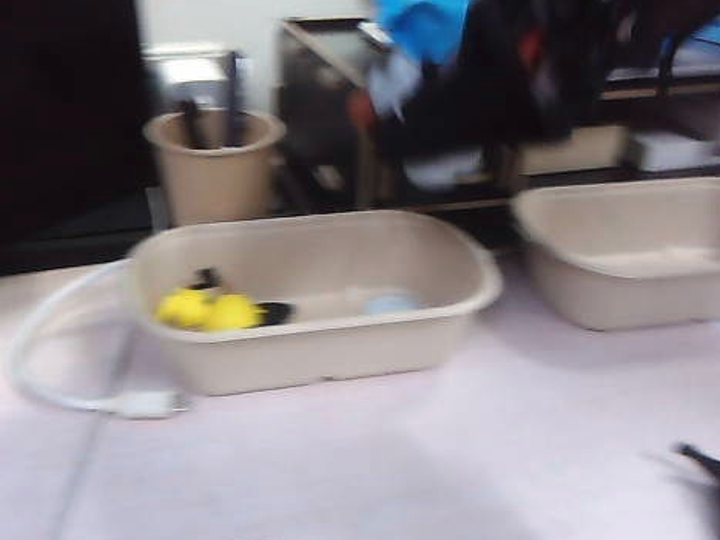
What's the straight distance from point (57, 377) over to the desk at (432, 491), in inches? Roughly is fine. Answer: 8 in
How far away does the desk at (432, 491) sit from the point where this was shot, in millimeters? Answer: 296 mm
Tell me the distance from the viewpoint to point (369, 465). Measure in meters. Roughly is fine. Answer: 0.31 m
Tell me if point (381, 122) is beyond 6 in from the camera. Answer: yes
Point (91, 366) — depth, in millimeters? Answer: 356 mm
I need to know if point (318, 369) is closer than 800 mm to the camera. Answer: yes
